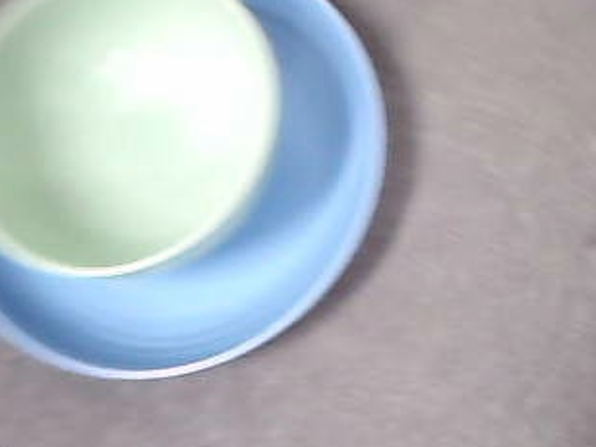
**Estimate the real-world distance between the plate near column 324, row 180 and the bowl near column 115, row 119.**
Around 101 millimeters.

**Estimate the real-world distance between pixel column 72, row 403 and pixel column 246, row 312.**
Around 87 millimeters.

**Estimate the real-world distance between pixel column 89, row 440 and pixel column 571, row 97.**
Around 252 millimeters.

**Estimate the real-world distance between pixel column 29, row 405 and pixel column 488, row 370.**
Around 198 millimeters.

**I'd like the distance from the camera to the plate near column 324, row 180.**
Around 378 millimeters.

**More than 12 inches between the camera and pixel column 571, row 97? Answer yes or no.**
Yes.

